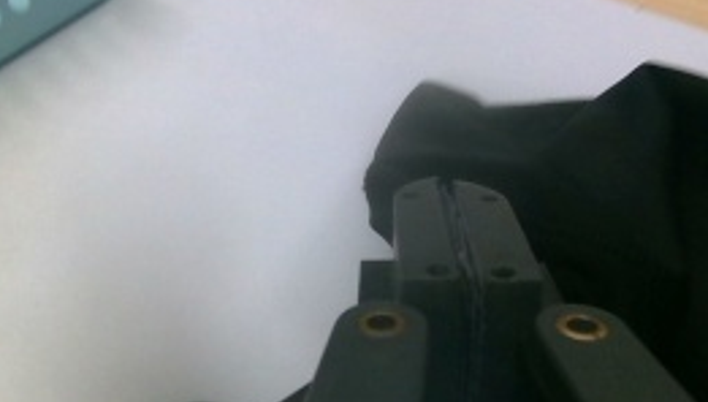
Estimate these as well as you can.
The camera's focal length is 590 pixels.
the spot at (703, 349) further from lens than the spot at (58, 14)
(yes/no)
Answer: No.
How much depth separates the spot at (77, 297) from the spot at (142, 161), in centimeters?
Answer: 3.3 cm.
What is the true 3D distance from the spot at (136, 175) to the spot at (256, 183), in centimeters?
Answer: 4.9 cm.
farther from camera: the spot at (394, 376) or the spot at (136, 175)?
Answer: The spot at (136, 175).
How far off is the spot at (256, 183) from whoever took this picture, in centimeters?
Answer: 22.3 cm.
